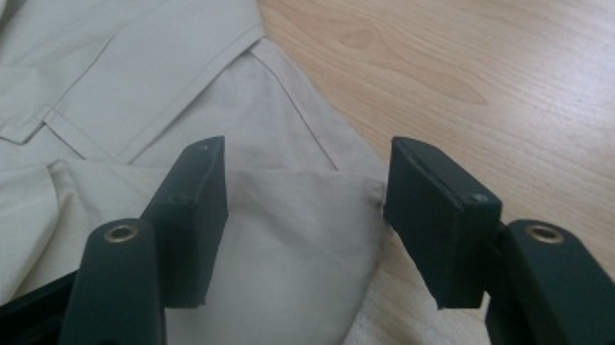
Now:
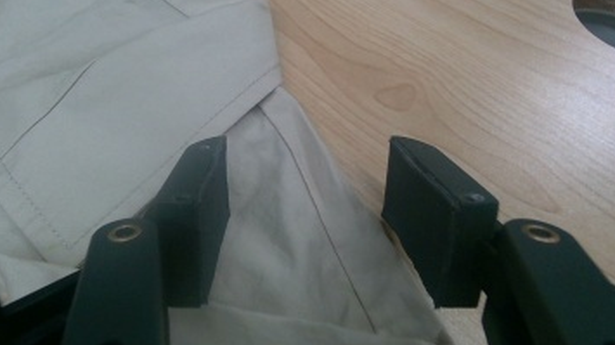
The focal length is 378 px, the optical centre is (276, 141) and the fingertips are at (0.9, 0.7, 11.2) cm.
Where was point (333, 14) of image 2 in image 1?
out of view
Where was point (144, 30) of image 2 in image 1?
[154, 9]
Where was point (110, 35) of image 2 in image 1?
[126, 16]
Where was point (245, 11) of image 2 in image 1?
out of view
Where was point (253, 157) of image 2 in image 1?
[248, 85]
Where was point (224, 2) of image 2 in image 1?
out of view
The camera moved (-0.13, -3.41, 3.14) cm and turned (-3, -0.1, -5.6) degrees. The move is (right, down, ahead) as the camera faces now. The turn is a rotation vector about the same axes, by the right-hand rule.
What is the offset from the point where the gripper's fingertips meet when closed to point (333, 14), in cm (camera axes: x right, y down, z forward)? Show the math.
In image 1: out of view, so can't triangulate
Estimated depth ≈ 15.5 cm
Right of the camera = (x - centre x) × depth / focal length = (333 - 276) × 15.5 / 378 = 2.3 cm
Down from the camera = (y - centre y) × depth / focal length = (14 - 141) × 15.5 / 378 = -5.2 cm
Offset = (right, down, depth) - fingertips = (2.3, -5.2, 15.5) - (0.9, 0.7, 11.2) = (1.4, -5.9, 4.3) cm
Between the fingers? no
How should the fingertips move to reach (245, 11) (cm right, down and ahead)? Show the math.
In image 1: out of view, so can't triangulate
Estimated depth ≈ 13.3 cm
Right of the camera = (x - centre x) × depth / focal length = (245 - 276) × 13.3 / 378 = -1.1 cm
Down from the camera = (y - centre y) × depth / focal length = (11 - 141) × 13.3 / 378 = -4.6 cm
Offset = (right, down, depth) - fingertips = (-1.1, -4.6, 13.3) - (0.9, 0.7, 11.2) = (-2.0, -5.3, 2.1) cm
Between the fingers? no
